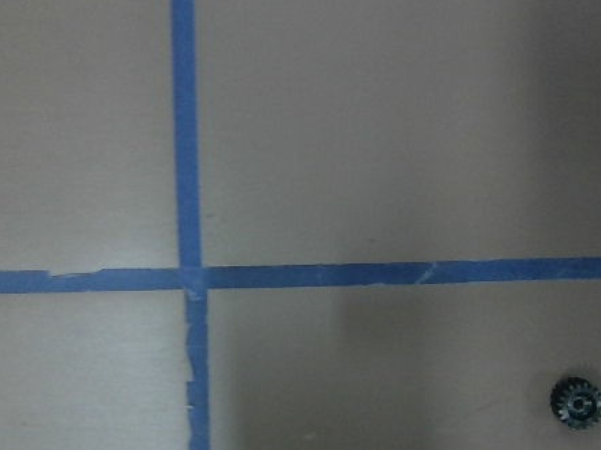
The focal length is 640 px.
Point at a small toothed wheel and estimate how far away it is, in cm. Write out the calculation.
Pixel: (575, 401)
Edges: (577, 377), (577, 428)
Apparent span = 428 - 377 = 51 px
True span ≈ 2.3 cm
Distance from the camera = focal length * true span / apparent span = 640 * 2.3 / 51 = 28.9 cm
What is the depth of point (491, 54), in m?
0.275
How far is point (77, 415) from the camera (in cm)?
28.8
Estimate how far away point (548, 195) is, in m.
0.282
